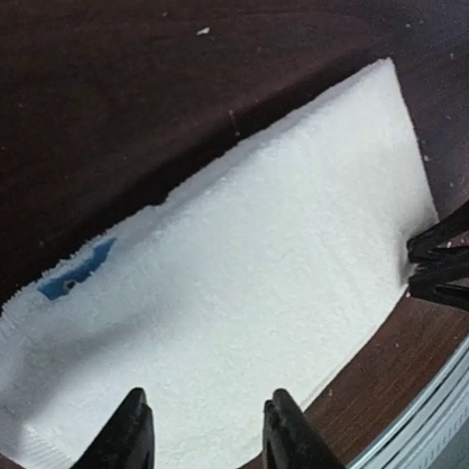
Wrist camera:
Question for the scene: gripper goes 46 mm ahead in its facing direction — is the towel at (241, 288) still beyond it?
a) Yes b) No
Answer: a
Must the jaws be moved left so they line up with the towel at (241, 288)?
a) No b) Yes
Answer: a
